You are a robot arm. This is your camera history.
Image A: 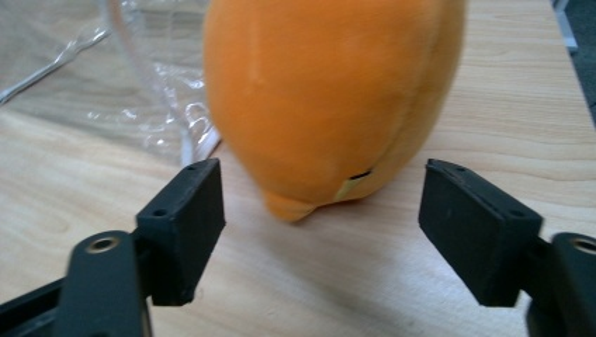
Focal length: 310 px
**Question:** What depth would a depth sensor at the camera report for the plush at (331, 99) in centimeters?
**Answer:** 9.4 centimetres

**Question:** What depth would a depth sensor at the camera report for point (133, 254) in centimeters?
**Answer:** 6.1 centimetres

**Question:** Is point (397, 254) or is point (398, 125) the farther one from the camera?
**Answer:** point (397, 254)

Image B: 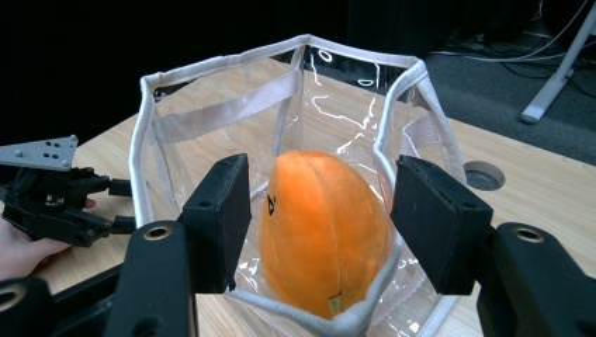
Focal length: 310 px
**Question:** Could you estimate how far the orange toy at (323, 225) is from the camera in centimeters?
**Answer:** 20.4 centimetres

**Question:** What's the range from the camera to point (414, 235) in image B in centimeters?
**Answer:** 9.2 centimetres

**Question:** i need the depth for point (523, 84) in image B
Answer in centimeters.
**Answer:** 150.1 centimetres

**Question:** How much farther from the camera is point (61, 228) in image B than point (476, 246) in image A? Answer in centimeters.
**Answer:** 23.9 centimetres

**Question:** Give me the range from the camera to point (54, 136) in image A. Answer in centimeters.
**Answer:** 24.0 centimetres

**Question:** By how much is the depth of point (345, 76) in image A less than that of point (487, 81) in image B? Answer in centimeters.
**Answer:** 146.7 centimetres

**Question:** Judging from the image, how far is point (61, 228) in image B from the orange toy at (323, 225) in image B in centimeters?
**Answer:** 28.6 centimetres

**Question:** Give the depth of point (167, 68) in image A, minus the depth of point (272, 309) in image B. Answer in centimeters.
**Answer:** 18.8 centimetres

